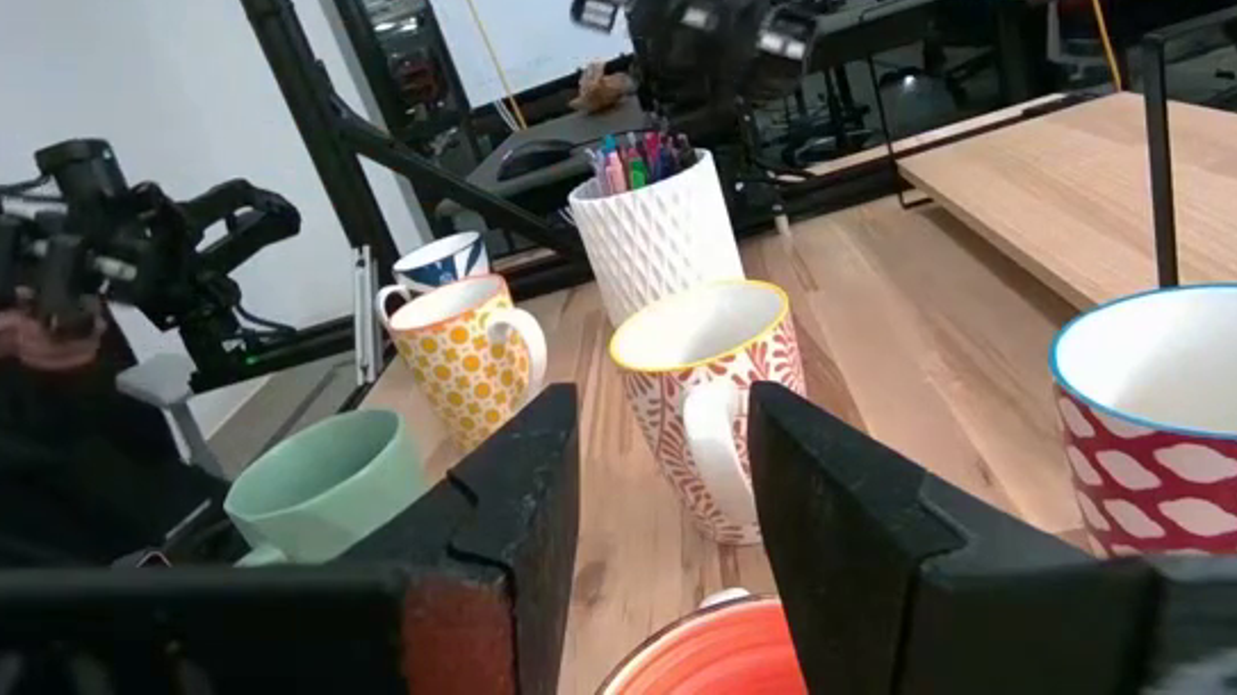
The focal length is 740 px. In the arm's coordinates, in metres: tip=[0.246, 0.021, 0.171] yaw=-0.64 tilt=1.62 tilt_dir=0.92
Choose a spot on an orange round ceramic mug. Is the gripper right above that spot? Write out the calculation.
Orange round ceramic mug: at (721, 650)
Spot straight below the gripper: below the image
Gap right in the image: about -0.009 m
Gap up in the image: about 0.049 m
Image right, in the arm's axes = (cos(yaw), sin(yaw)) = (cos(-0.64), sin(-0.64)) = (0.802, -0.597)
Image up, in the arm's axes = (-sin(yaw), cos(yaw)) = (0.597, 0.802)
Move = gap right * image right + gap up * image up = -0.009 * (0.802, -0.597) + 0.049 * (0.597, 0.802) = (0.022, 0.045) m
New position = tip + move = (0.246, 0.021) + (0.022, 0.045) = (0.268, 0.066) m
Distance to move = sqrt(0.022^2 + 0.045^2) = 0.050 m
Lined up (within 0.02 m)? 0.050 >= 0.02, so no
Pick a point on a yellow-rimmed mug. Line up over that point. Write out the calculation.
Yellow-rimmed mug: at (682, 395)
Spot straight below the gripper: below the image
Gap right in the image: about -0.005 m
Gap up in the image: about 0.182 m
Image right, in the arm's axes = (cos(yaw), sin(yaw)) = (cos(-0.64), sin(-0.64)) = (0.802, -0.597)
Image up, in the arm's axes = (-sin(yaw), cos(yaw)) = (0.597, 0.802)
Move = gap right * image right + gap up * image up = -0.005 * (0.802, -0.597) + 0.182 * (0.597, 0.802) = (0.105, 0.149) m
New position = tip + move = (0.246, 0.021) + (0.105, 0.149) = (0.351, 0.170) m
Distance to move = sqrt(0.105^2 + 0.149^2) = 0.182 m
Lined up before moving (within 0.02 m)? 0.182 >= 0.02, so no
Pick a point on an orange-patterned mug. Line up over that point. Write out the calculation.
Orange-patterned mug: at (468, 340)
Spot straight below the gripper: below the image
Gap right in the image: about -0.130 m
Gap up in the image: about 0.340 m
Image right, in the arm's axes = (cos(yaw), sin(yaw)) = (cos(-0.64), sin(-0.64)) = (0.802, -0.597)
Image up, in the arm's axes = (-sin(yaw), cos(yaw)) = (0.597, 0.802)
Move = gap right * image right + gap up * image up = -0.130 * (0.802, -0.597) + 0.340 * (0.597, 0.802) = (0.099, 0.350) m
New position = tip + move = (0.246, 0.021) + (0.099, 0.350) = (0.345, 0.371) m
Distance to move = sqrt(0.099^2 + 0.350^2) = 0.364 m
Lined up before moving (within 0.02 m)? 0.364 >= 0.02, so no
